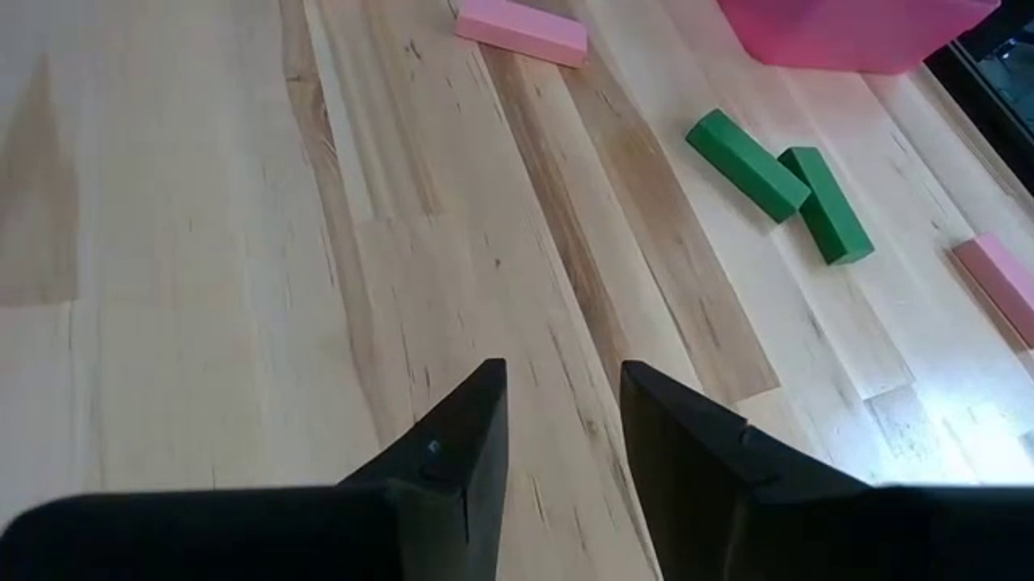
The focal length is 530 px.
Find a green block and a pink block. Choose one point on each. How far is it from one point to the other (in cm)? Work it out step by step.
Green block: pixel (716, 137), depth ~ 29.7 cm
Pink block: pixel (992, 265), depth ~ 32.4 cm
Offset in the image plane ~ 19.5 cm
Depth offset = 32.4 - 29.7 = 2.7 cm
Straight-line distance = sqrt(offset in the image plane**2 + depth offset**2) = sqrt(19.5**2 + 2.7**2) = 19.7 cm
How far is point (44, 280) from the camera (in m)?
0.18
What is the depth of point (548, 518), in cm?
19.0
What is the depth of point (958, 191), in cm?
37.4
